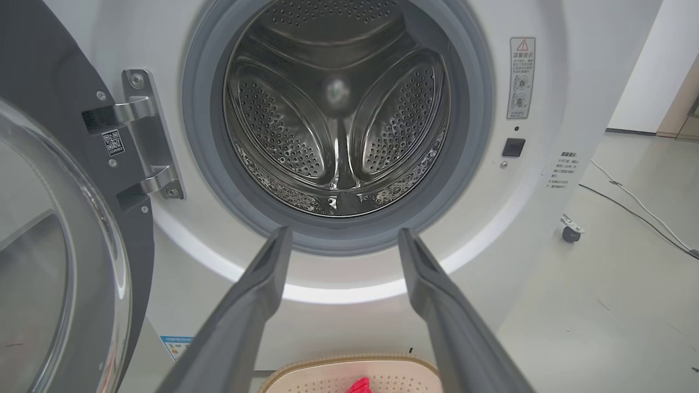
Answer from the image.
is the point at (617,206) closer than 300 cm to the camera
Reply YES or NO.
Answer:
YES
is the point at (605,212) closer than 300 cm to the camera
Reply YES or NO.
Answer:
YES
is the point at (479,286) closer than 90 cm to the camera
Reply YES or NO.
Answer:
YES
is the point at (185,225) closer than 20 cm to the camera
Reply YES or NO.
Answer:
NO
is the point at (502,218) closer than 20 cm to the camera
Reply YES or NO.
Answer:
NO
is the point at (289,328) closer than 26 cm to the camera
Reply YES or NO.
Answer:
NO
